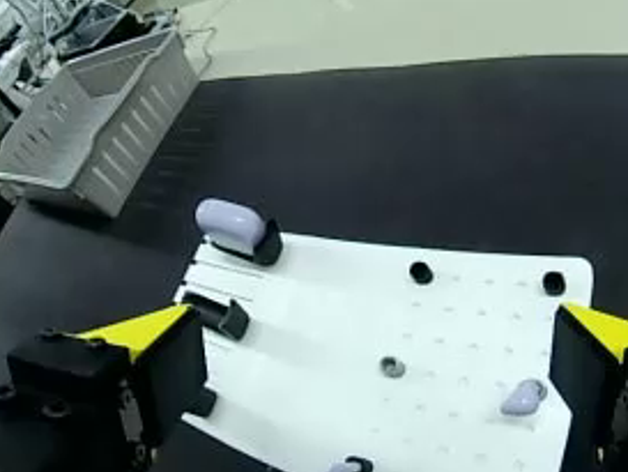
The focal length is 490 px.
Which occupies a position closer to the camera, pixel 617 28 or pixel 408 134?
pixel 408 134

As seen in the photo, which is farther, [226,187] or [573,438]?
[226,187]

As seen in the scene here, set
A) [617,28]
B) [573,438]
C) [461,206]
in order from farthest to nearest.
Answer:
[617,28]
[461,206]
[573,438]

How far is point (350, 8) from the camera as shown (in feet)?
6.722

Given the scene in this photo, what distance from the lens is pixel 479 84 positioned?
359 mm

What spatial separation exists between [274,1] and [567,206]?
256.6cm

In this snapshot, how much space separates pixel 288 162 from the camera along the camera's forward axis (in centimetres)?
41.9

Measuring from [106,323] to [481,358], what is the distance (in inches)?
12.97

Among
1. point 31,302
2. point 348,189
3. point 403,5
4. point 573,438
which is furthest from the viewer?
point 403,5

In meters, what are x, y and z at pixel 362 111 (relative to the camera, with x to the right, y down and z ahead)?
(0.041, -0.107, 0.409)

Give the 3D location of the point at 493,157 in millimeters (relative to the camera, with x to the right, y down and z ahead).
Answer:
(123, -52, 317)

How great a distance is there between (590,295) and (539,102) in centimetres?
15.9

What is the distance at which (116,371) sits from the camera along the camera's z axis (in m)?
0.076

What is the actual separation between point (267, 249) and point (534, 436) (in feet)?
0.683

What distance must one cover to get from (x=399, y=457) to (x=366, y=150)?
0.233 metres

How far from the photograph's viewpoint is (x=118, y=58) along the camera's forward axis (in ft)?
2.093

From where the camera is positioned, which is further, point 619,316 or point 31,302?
point 31,302

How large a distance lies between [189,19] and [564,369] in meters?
3.288

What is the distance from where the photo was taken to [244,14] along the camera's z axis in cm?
252.9

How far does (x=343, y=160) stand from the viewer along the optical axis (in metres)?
0.387

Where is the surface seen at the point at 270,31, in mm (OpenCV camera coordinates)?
(-239, -1002, 2266)

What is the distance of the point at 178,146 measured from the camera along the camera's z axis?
0.525 meters

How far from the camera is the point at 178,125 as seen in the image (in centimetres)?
55.3
